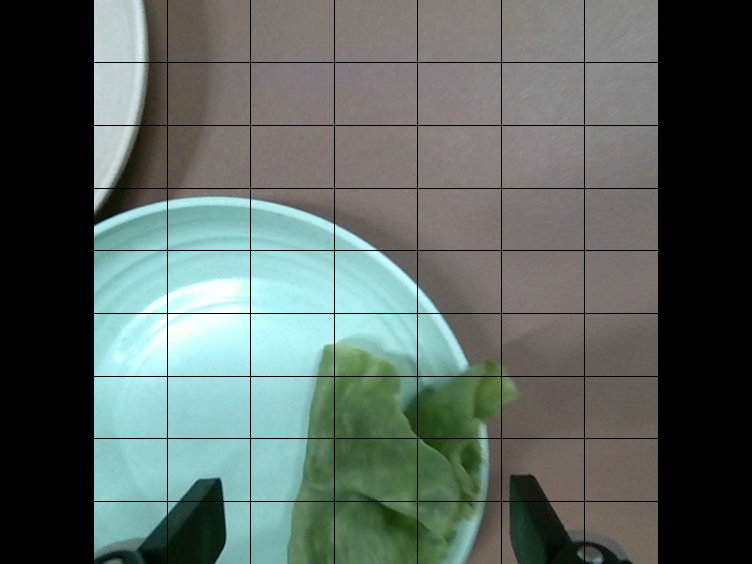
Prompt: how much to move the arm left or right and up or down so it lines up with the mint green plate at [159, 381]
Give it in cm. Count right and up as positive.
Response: [-9.0, 2.3]

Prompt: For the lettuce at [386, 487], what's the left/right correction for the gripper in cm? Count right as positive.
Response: 0.6

